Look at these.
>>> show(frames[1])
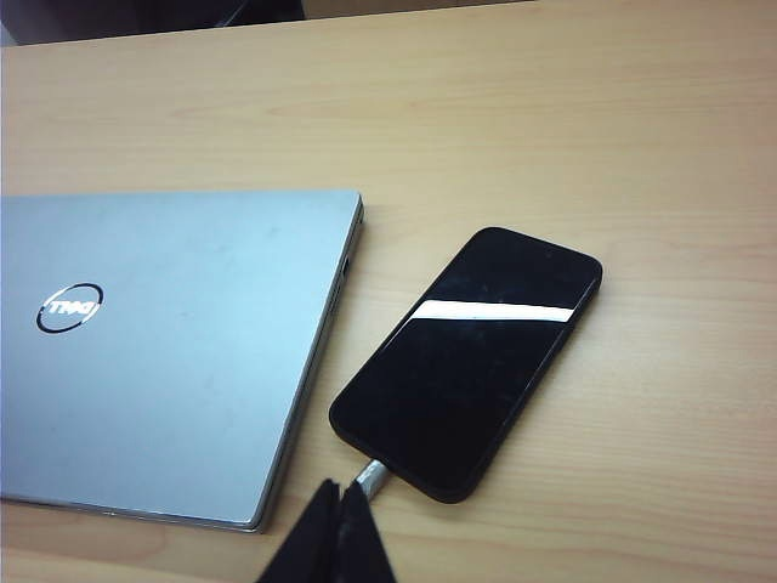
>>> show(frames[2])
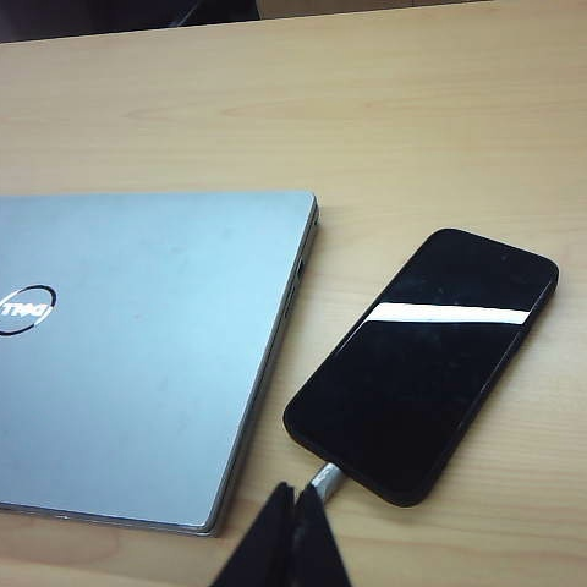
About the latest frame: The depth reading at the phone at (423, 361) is 11.1 in.
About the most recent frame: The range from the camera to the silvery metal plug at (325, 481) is 9.9 in.
